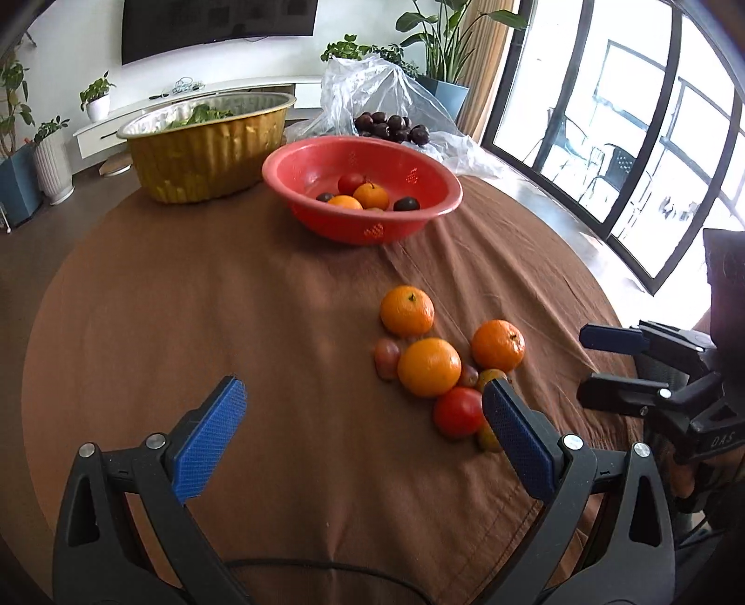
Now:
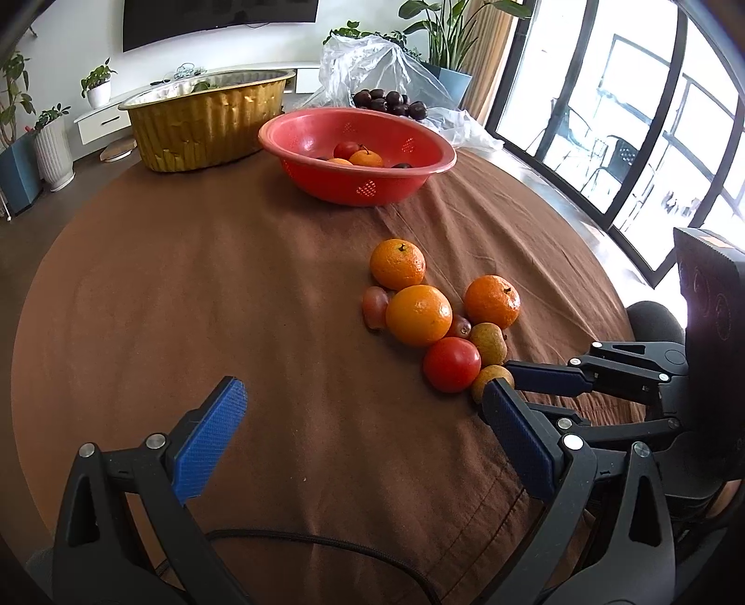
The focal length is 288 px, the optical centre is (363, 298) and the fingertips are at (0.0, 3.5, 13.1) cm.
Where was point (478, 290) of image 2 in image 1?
[485, 337]
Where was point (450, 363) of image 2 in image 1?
[458, 411]
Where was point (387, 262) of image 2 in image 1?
[397, 313]
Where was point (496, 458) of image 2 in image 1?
[499, 494]
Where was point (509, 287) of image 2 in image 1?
[515, 332]
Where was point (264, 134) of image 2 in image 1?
[267, 169]
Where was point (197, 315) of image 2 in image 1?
[210, 365]
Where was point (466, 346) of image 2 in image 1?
[473, 396]
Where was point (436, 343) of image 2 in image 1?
[446, 393]
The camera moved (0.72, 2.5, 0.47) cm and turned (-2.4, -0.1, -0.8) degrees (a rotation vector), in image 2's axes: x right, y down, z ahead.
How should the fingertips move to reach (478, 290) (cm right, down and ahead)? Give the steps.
Match in image 1: (485, 337)
Lens distortion: too large to triangulate
Depth by eye ≈ 17.9 cm
Right of the camera ≈ 7.6 cm
Down from the camera ≈ -0.5 cm
From the fingertips = (right, down, depth) - fingertips = (7.6, -0.5, 17.9) - (0.0, 3.5, 13.1) = (7.6, -4.0, 4.8) cm
If I closed now, would that point be between the fingertips? no
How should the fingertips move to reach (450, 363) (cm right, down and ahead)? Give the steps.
Match in image 1: (458, 411)
Lens distortion: too large to triangulate
Depth by eye ≈ 14.3 cm
Right of the camera ≈ 4.5 cm
Down from the camera ≈ 3.4 cm
From the fingertips = (right, down, depth) - fingertips = (4.5, 3.4, 14.3) - (0.0, 3.5, 13.1) = (4.5, -0.1, 1.2) cm
If I closed now, would that point be between the fingertips? maybe
